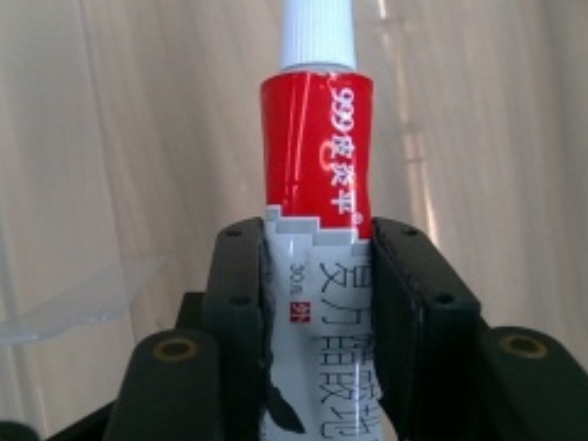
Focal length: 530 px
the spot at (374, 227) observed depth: 4.0 in
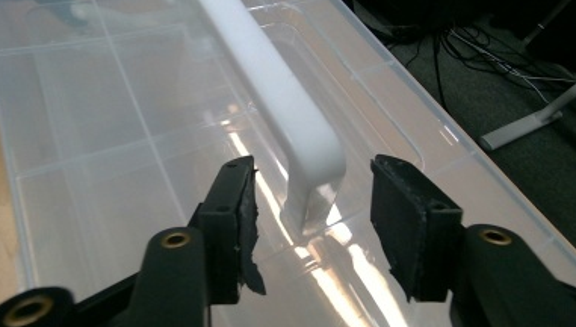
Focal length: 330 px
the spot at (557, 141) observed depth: 55.3 in
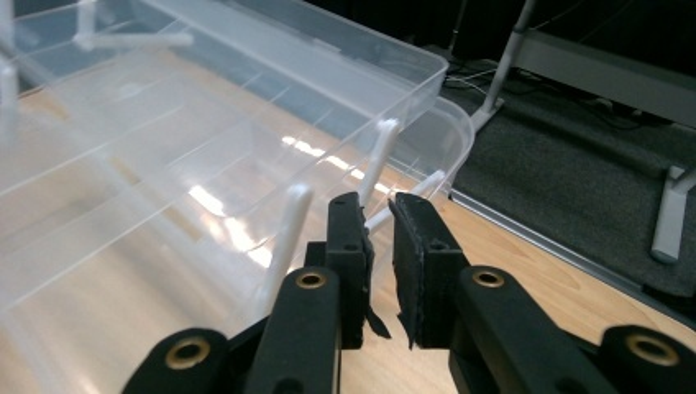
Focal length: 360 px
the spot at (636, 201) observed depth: 51.7 in
